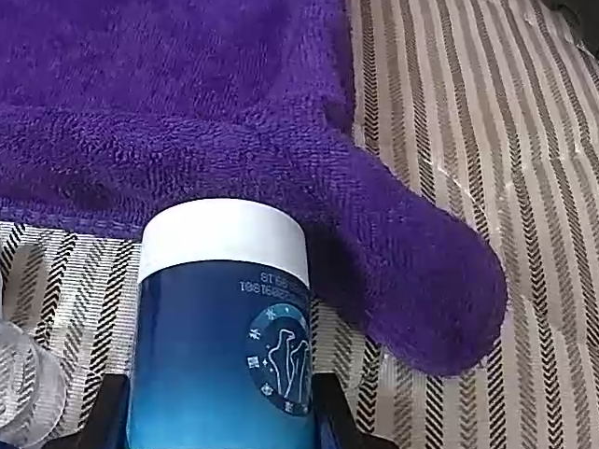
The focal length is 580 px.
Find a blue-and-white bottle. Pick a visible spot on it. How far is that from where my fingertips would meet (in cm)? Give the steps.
Where the fingertips would meet: at (225, 403), depth ≈ 12.9 cm
Blue-and-white bottle: at (223, 405), depth ≈ 9.1 cm
Forward = object depth − fingertip depth = 9.1 − 12.9 = -3.8 cm
Right of the fingertips ≈ -0.1 cm
Down from the fingertips ≈ -1.0 cm
Distance = √(forward² + right² + down²) = √((-3.8)² + (-0.1)² + (-1.0)²) = 3.9 cm
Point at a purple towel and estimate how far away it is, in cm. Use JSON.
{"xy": [22, 32], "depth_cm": 19.2}
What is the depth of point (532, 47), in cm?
19.4
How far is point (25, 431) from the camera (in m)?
0.122
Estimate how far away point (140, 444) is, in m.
0.094
